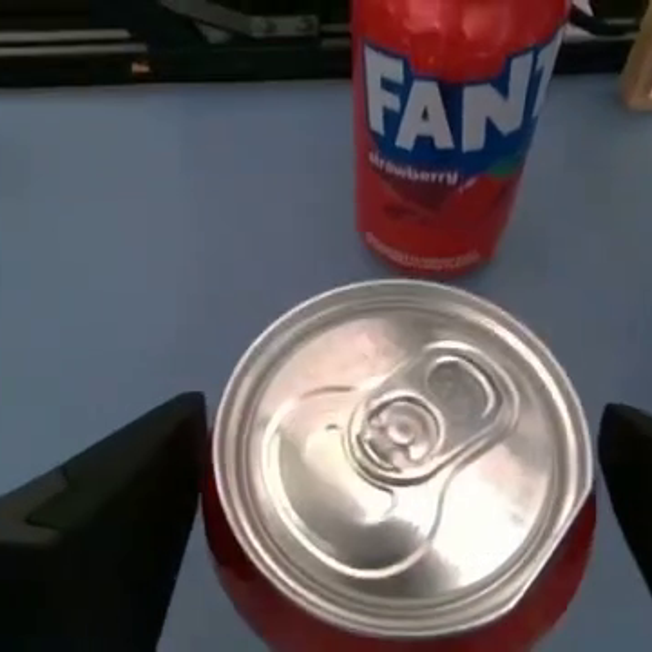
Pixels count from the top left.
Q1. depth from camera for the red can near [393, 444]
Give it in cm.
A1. 8.7 centimeters.

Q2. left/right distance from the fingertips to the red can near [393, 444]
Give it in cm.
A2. 0.5 centimeters left.

